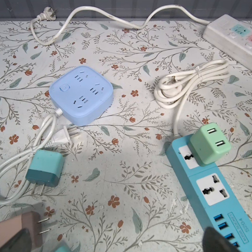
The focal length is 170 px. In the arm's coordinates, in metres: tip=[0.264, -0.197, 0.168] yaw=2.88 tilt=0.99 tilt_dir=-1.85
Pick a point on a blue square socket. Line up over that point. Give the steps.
Blue square socket: at (80, 97)
Spot straight below the gripper: (111, 242)
Gap right in the picture ≈ -0.057 m
Gap up in the picture ≈ 0.208 m
Picture right, in the arm's axes = (cos(yaw), sin(yaw)) = (cos(2.88), sin(2.88)) = (-0.966, 0.259)
Picture up, in the arm's axes = (-sin(yaw), cos(yaw)) = (-0.259, -0.966)
Move = gap right * picture right + gap up * picture up = -0.057 * (-0.966, 0.259) + 0.208 * (-0.259, -0.966) = (0.001, -0.216) m
New position = tip + move = (0.264, -0.197) + (0.001, -0.216) = (0.265, -0.413) m
Length of the move = sqrt(0.001^2 + (-0.216)^2) = 0.216 m
Lined up already (within 0.02 m)? 0.216 >= 0.02, so no
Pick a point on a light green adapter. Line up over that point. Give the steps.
Light green adapter: at (210, 144)
Spot straight below the gripper: (111, 242)
Gap right in the picture ≈ 0.121 m
Gap up in the picture ≈ 0.100 m
Picture right, in the arm's axes = (cos(yaw), sin(yaw)) = (cos(2.88), sin(2.88)) = (-0.966, 0.259)
Picture up, in the arm's axes = (-sin(yaw), cos(yaw)) = (-0.259, -0.966)
Move = gap right * picture right + gap up * picture up = 0.121 * (-0.966, 0.259) + 0.100 * (-0.259, -0.966) = (-0.143, -0.065) m
New position = tip + move = (0.264, -0.197) + (-0.143, -0.065) = (0.121, -0.262) m
Length of the move = sqrt((-0.143)^2 + (-0.065)^2) = 0.157 m
Lined up already (within 0.02 m)? 0.157 >= 0.02, so no
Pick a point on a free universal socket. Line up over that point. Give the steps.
Free universal socket: at (211, 190)
Spot straight below the gripper: (111, 242)
Gap right in the picture ≈ 0.136 m
Gap up in the picture ≈ 0.058 m
Picture right, in the arm's axes = (cos(yaw), sin(yaw)) = (cos(2.88), sin(2.88)) = (-0.966, 0.259)
Picture up, in the arm's axes = (-sin(yaw), cos(yaw)) = (-0.259, -0.966)
Move = gap right * picture right + gap up * picture up = 0.136 * (-0.966, 0.259) + 0.058 * (-0.259, -0.966) = (-0.146, -0.021) m
New position = tip + move = (0.264, -0.197) + (-0.146, -0.021) = (0.118, -0.218) m
Length of the move = sqrt((-0.146)^2 + (-0.021)^2) = 0.148 m
Lined up already (within 0.02 m)? 0.148 >= 0.02, so no
